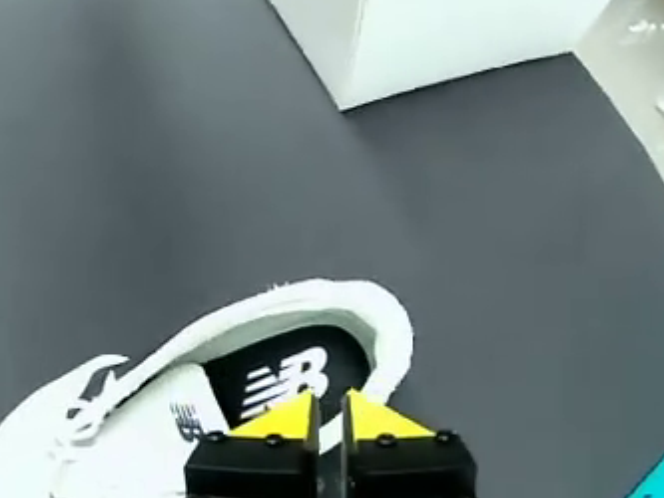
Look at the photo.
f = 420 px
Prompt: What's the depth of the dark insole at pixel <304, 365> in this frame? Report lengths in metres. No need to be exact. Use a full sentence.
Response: The camera sees the dark insole at pixel <304, 365> at a depth of 0.22 metres.

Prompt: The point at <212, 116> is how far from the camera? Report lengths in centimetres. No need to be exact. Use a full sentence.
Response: The point at <212, 116> appears at a camera distance of 31 centimetres.

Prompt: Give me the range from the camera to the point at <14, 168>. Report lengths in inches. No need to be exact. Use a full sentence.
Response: The estimated depth of the point at <14, 168> from the camera is 11 inches.

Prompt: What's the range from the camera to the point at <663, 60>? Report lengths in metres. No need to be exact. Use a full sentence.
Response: The distance from the camera to the point at <663, 60> is 1.66 metres.

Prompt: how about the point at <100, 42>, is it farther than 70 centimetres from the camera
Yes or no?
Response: no

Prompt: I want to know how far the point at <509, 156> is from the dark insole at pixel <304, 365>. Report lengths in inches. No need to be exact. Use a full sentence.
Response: The distance from the point at <509, 156> to the dark insole at pixel <304, 365> is 10 inches.

